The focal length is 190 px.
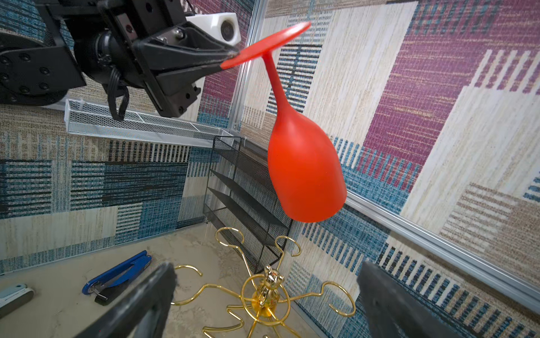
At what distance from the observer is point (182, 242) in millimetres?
695

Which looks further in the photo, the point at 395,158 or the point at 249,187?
the point at 249,187

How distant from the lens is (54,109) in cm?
44.7

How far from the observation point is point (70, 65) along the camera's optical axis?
0.629ft

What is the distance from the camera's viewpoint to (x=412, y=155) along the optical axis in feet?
1.39

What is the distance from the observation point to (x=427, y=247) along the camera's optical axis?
37.3 centimetres

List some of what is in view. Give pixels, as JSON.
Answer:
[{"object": "wine glass", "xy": [304, 175]}]

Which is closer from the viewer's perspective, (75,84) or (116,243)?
(75,84)

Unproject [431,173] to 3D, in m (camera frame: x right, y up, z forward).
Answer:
(0.351, -0.014, 0.405)

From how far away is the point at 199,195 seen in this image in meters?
0.84

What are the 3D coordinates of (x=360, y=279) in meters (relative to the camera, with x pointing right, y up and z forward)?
(0.047, -0.052, 0.094)

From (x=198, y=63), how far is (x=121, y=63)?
83 mm

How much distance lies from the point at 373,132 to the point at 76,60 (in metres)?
0.54

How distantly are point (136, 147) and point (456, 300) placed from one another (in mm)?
884

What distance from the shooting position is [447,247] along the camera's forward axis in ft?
1.16

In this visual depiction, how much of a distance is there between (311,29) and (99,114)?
0.62 metres

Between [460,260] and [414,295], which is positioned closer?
[460,260]

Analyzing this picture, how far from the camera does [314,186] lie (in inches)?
7.43
